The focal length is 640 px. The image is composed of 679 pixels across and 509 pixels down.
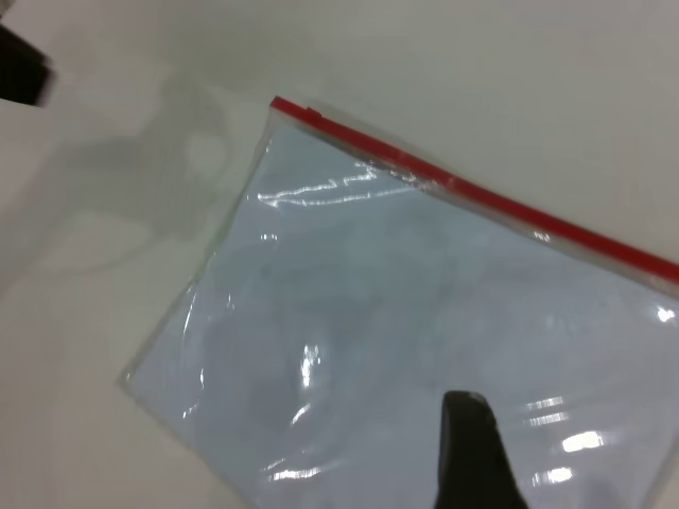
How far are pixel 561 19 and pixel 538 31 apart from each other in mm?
15

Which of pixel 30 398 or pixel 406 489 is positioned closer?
pixel 406 489

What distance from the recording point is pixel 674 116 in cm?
36.2

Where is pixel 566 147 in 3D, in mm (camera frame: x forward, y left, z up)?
(380, -136, 66)

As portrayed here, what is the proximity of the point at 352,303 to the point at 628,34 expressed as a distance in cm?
23.3

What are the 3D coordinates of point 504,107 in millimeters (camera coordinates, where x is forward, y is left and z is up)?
(408, -107, 96)

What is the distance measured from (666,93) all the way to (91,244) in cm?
41.2

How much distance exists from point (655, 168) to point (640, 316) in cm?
8.6

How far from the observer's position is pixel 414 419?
1.154ft

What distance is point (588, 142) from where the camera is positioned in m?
0.38

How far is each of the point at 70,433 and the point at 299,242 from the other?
0.20 metres

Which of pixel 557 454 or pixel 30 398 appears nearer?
pixel 557 454

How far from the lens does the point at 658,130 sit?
0.36 meters

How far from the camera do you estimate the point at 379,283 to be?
0.39 m

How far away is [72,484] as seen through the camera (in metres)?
0.43

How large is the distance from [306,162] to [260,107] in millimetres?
75

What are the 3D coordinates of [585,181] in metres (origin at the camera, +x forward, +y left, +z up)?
(0.367, -0.142, 0.044)

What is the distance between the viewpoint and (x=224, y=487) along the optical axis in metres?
0.38

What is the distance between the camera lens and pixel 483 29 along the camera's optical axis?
43.9cm

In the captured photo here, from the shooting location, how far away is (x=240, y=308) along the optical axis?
0.43 m

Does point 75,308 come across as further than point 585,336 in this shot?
Yes
